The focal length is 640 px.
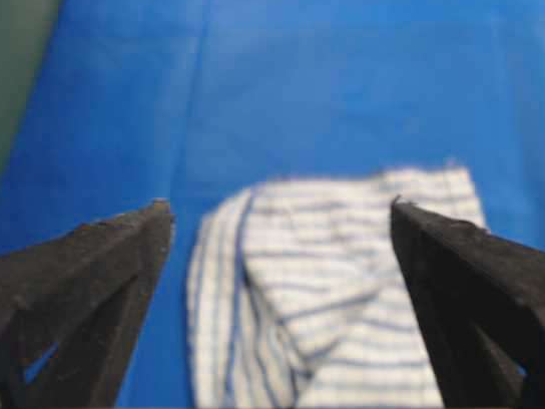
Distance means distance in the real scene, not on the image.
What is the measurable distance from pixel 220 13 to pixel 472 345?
0.527m

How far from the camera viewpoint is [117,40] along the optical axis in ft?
1.981

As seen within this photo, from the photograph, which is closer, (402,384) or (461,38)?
(402,384)

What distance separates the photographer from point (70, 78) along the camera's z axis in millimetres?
585

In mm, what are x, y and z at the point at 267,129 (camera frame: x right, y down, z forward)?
(-4, -62, 525)

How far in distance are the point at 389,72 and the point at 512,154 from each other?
126mm

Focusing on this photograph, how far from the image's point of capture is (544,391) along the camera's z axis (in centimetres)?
8.8

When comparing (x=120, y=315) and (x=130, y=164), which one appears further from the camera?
(x=130, y=164)

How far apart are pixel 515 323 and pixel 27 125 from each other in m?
0.538

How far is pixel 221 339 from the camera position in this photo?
0.443 m

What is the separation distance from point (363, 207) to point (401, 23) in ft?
0.631

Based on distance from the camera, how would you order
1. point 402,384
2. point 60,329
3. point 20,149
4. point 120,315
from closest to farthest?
point 60,329
point 120,315
point 402,384
point 20,149

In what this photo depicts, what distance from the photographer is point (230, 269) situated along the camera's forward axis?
464 millimetres

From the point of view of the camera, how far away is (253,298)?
1.489ft

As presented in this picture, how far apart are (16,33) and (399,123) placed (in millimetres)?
351

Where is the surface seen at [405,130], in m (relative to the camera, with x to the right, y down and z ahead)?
(0.105, -0.058, 0.506)

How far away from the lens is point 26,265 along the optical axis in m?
0.111

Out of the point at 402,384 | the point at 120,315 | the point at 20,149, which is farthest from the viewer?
the point at 20,149

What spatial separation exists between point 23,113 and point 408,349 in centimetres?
38.7

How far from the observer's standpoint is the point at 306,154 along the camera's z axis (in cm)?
50.7

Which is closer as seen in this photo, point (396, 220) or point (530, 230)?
point (396, 220)

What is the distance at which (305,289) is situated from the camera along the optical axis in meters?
0.451

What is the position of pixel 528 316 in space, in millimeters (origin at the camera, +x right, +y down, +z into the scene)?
(36, 16, 91)
